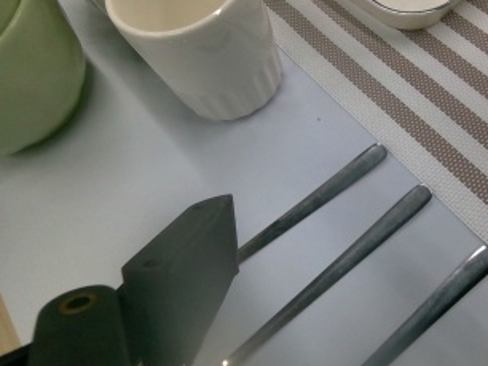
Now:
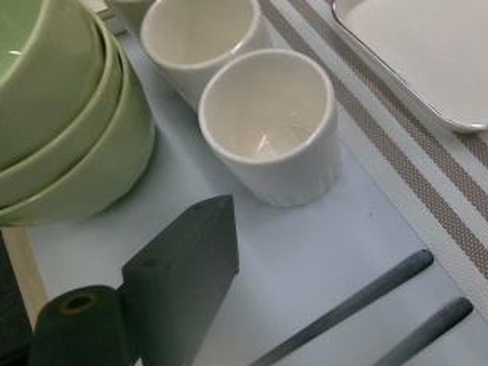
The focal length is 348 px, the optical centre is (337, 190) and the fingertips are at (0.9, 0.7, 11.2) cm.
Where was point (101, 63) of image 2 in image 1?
out of view
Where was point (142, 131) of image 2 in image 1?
[65, 54]
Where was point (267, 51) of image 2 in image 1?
out of view
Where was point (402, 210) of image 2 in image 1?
[352, 111]
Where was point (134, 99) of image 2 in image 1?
[44, 8]
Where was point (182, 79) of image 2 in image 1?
out of view
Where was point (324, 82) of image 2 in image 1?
out of view
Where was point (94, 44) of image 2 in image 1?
out of view
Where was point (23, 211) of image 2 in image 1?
out of view
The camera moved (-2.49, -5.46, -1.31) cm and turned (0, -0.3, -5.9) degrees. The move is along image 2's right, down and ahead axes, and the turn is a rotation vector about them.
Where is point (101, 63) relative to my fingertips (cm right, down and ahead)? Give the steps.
In image 1: out of view, so can't triangulate
Depth ≈ 16.0 cm
Right of the camera ≈ -11.0 cm
Down from the camera ≈ -5.9 cm
From the fingertips = (right, down, depth) − fingertips = (-11.0, -5.9, 16.0) − (0.9, 0.7, 11.2) = (-11.9, -6.6, 4.8) cm
Is that point where the fingertips would close? no
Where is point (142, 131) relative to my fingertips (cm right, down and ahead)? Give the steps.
In image 1: (65, 54)
Lens distortion: small
Without the rotation = (65, 54) rotated by (0, 0.3, 5.9) degrees = (83, 27)
Disparity in y = 27 − 131 = -104 px
Pixels from centre = 27 − 190 = -163 px
Depth = (focal length × move down − pixels from centre × move ahead) / disparity = (348 × (-5.46) − (-163) × (-1.31)) / (-104) = (-1900.08 − 213.53) / (-104) = -2113.61 / (-104) = 20.3 cm
Right of the camera = (x − centre x) × depth / focal length = (142 − 337) × 20.3 / 348 = -11.4 cm
Down from the camera = (y − centre y) × depth / focal length = (131 − 190) × 20.3 / 348 = -3.4 cm
From the fingertips = (right, down, depth) − fingertips = (-11.4, -3.4, 20.3) − (0.9, 0.7, 11.2) = (-12.3, -4.1, 9.1) cm
Is that point where the fingertips would close? no
